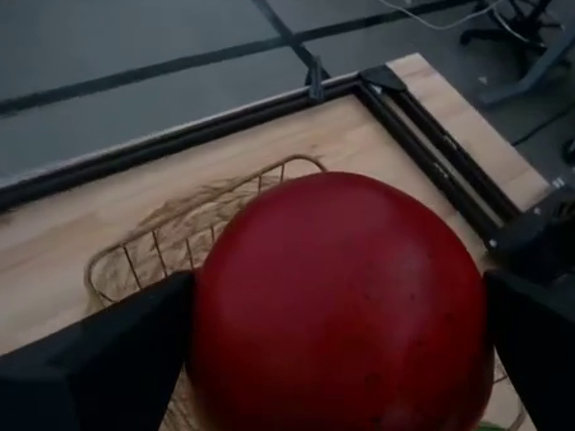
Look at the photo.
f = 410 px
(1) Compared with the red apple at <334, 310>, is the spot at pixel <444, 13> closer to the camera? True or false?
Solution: False
